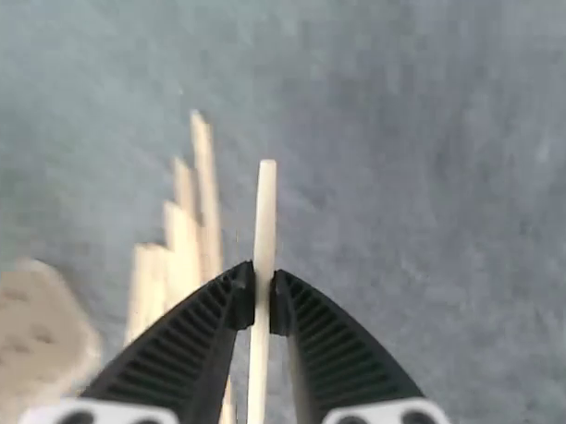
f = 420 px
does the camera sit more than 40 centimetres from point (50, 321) No.
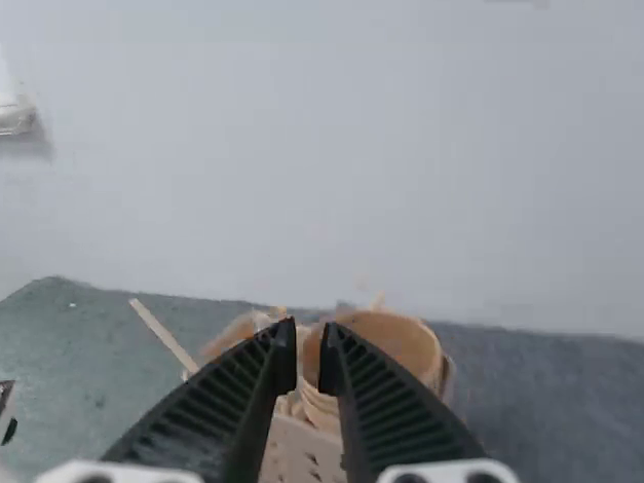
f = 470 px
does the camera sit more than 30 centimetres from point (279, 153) Yes.
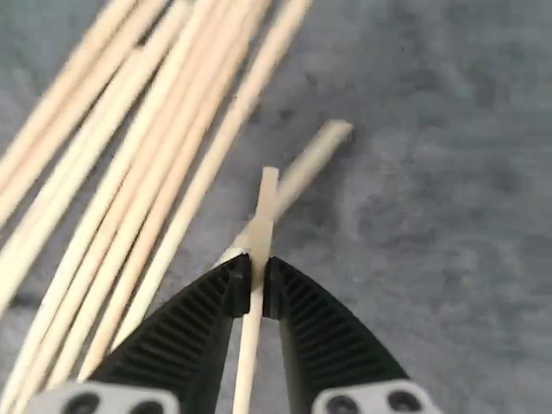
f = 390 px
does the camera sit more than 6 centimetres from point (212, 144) Yes.
